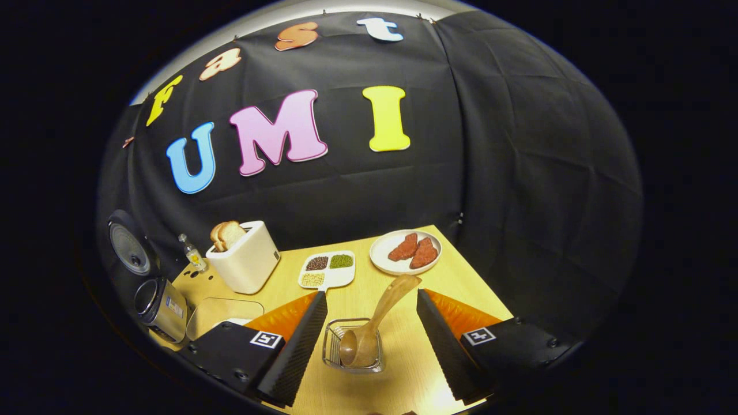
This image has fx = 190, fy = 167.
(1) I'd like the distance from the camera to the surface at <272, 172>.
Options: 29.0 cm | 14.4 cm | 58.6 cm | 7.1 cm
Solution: 58.6 cm
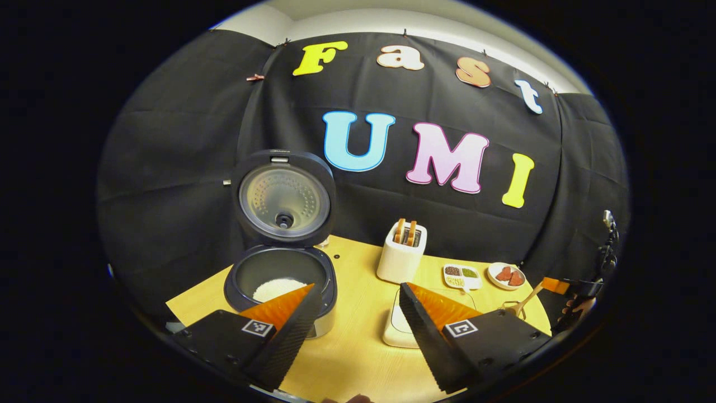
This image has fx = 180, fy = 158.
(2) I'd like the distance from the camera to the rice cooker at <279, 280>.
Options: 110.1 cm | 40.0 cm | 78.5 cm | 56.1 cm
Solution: 40.0 cm
